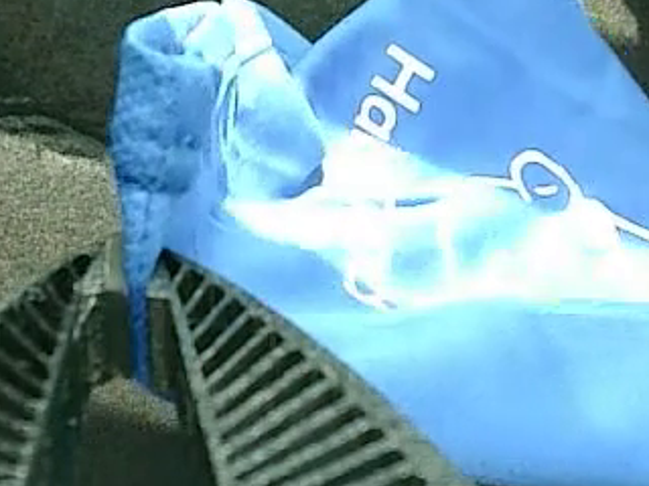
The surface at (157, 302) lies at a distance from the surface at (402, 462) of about 5 cm.
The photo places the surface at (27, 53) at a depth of 32 cm.
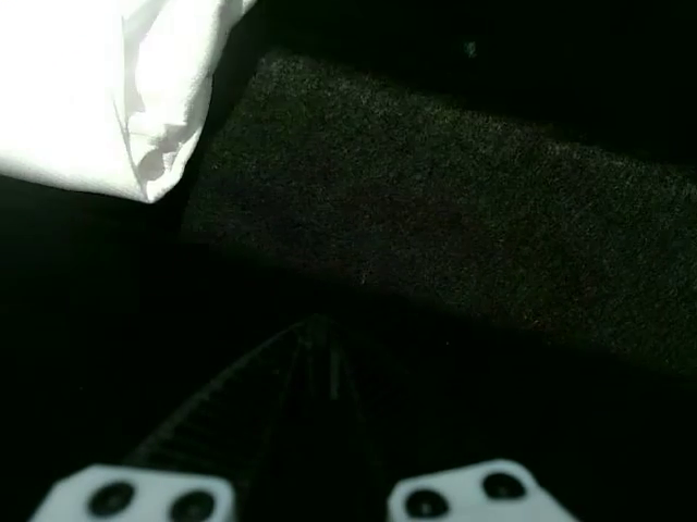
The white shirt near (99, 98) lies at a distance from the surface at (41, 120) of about 2 cm.
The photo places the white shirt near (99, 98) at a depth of 17 cm.
